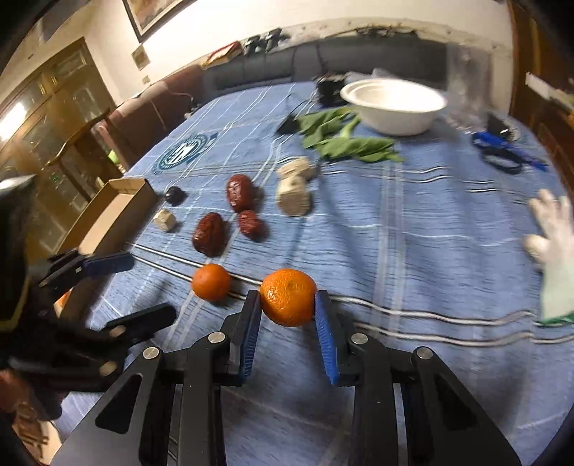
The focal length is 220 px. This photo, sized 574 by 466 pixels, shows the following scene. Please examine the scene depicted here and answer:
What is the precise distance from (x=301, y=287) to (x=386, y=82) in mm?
346

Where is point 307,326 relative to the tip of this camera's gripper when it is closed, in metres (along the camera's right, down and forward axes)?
(0.014, 0.022, 0.011)

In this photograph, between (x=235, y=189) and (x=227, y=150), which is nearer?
(x=235, y=189)

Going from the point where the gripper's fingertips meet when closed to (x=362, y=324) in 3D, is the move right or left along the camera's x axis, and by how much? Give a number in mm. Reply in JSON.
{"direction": "right", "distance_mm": 49}

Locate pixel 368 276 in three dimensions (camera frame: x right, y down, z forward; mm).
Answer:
(59, 26, 148)

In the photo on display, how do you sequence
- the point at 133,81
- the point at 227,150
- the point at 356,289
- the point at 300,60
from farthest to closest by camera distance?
the point at 133,81, the point at 300,60, the point at 227,150, the point at 356,289

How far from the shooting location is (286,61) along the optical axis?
0.935m

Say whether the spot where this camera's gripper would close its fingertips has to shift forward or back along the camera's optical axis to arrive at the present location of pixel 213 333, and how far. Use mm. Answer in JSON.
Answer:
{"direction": "back", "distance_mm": 51}

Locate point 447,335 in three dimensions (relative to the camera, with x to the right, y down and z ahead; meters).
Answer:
(0.106, 0.063, 0.105)

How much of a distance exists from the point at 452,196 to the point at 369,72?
103.8 cm

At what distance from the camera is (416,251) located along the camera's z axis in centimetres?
14.7

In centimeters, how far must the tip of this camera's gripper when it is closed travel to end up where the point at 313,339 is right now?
3.4

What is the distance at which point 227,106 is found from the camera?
0.490 m

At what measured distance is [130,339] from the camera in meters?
0.091

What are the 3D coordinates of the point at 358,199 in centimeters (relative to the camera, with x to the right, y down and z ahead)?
(6.7, -3.7, 19.2)

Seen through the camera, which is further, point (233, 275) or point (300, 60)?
point (300, 60)

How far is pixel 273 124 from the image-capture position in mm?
342

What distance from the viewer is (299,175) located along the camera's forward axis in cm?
20.9

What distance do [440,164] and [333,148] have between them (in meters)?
0.127

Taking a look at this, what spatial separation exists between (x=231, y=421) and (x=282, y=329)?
0.078m

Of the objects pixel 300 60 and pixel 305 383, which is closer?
pixel 305 383

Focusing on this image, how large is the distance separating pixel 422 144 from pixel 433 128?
0.058 metres

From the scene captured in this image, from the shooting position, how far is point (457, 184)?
6.69 inches

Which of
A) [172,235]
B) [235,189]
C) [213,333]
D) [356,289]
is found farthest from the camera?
[172,235]

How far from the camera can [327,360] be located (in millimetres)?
74

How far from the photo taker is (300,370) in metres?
0.123

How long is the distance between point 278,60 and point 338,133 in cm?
111.3
